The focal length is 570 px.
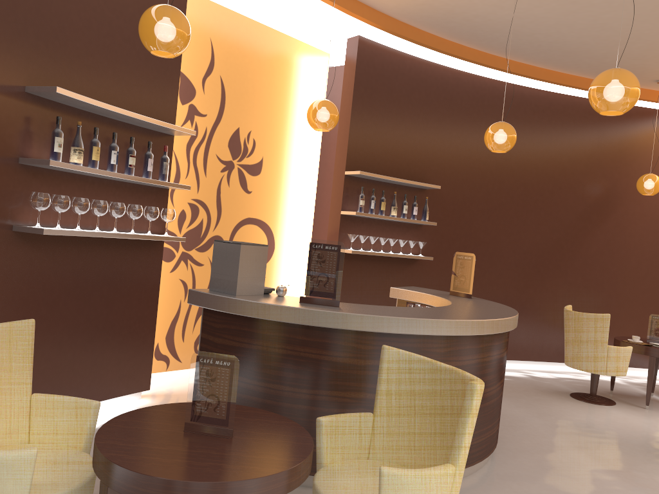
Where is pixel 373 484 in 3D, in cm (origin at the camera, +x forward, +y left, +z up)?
(254, -20, -106)

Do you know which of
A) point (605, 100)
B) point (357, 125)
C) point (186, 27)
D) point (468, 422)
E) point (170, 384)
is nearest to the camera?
point (468, 422)

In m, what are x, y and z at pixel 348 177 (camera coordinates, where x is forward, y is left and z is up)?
(6.42, -0.21, 0.78)

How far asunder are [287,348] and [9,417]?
1.49m

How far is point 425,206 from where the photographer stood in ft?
22.8

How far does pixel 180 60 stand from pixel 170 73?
168mm

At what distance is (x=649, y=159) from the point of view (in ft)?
26.6

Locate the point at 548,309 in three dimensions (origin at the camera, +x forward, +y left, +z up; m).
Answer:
(7.90, -3.03, -0.86)

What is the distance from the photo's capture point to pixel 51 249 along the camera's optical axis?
385cm

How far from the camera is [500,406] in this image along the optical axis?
4.27m

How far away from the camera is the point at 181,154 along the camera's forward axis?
571cm

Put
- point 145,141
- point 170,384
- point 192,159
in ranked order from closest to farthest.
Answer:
1. point 145,141
2. point 170,384
3. point 192,159

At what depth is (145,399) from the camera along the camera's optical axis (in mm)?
4845

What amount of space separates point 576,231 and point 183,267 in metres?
5.39

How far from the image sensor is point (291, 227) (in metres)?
6.90

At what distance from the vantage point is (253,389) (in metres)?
3.53

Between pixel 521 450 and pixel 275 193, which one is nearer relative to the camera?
pixel 521 450

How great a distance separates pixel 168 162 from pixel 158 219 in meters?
0.49

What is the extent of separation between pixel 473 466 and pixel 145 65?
3.84 metres

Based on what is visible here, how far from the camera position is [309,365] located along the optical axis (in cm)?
344

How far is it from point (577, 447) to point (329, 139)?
470 cm

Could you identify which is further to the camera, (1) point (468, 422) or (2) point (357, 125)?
(2) point (357, 125)

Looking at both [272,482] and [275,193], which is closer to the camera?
[272,482]
